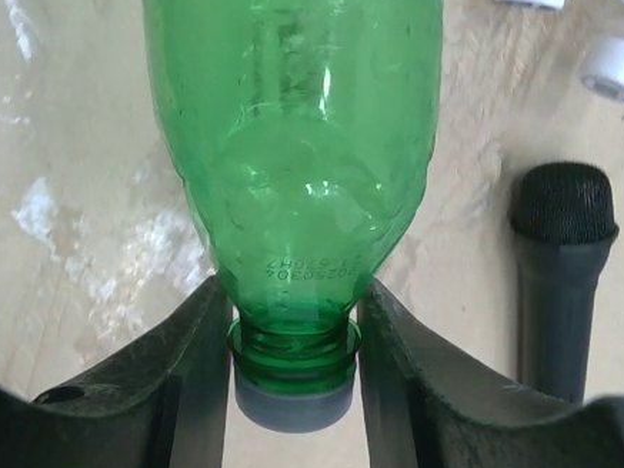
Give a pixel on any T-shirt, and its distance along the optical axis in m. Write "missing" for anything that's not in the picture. missing
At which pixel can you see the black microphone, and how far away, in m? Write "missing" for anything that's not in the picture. (564, 254), 0.266 m
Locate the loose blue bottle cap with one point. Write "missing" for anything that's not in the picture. missing
